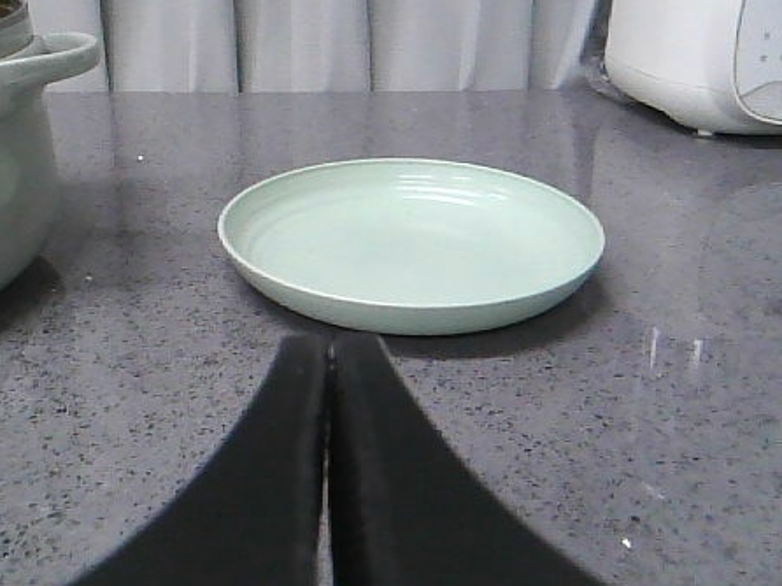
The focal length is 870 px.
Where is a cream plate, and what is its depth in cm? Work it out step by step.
Pixel: (374, 244)
Edges: (225, 246), (602, 246)
Size in pixels = 602 - 225 = 377 px
True size ≈ 18.8 cm
Distance = focal length * true size / size in pixels = 870 * 18.8 / 377 = 43.4 cm
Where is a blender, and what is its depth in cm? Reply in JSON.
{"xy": [751, 11], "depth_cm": 62.7}
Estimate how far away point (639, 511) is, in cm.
29.5
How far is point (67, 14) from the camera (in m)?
0.812
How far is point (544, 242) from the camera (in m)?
0.465
